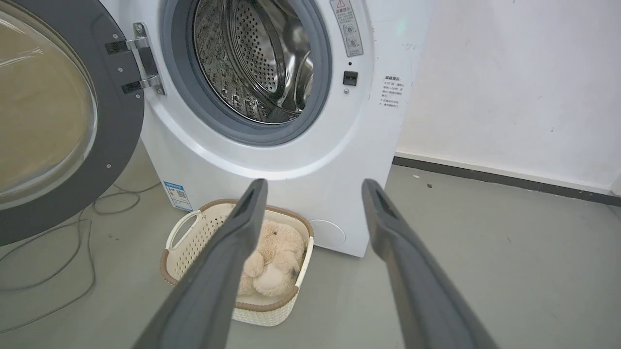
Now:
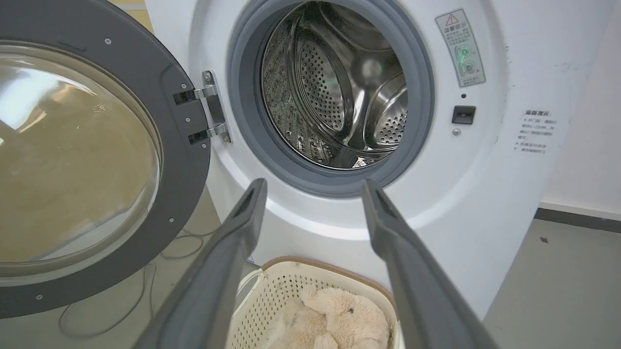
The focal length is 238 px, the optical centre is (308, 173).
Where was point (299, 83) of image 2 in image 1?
[234, 42]
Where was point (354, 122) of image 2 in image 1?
[286, 85]
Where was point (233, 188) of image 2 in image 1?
[168, 138]
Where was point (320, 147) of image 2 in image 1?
[255, 107]
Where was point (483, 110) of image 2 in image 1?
[362, 75]
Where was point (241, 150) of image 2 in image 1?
[175, 102]
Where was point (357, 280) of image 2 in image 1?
[282, 214]
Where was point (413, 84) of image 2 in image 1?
[316, 52]
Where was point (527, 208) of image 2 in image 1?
[390, 147]
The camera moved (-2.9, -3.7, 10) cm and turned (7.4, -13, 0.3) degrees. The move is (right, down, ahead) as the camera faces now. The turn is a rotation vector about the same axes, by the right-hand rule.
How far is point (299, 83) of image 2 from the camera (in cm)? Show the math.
Same point in image 1: (234, 42)
Lens distortion: small
Without the rotation = (234, 42) rotated by (-7.4, 13, -0.3) degrees = (292, 84)
Parallax in x = 292 - 299 = -7 px, too small to triangulate
Depth ≈ 70.7 cm
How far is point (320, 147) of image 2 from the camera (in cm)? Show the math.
Same point in image 1: (255, 107)
Lens distortion: small
Without the rotation = (255, 107) rotated by (-7.4, 13, -0.3) degrees = (310, 141)
Parallax in x = 310 - 320 = -10 px
Pixels from centre = 310 - 308 = 2 px
Depth = (focal length * move right - pixels from centre * move ahead) / parallax = (238 * (-2.9) - 2 * 10) / (-10) = (-690.2 - 20) / (-10) = -710.2 / (-10) = 71.0 cm
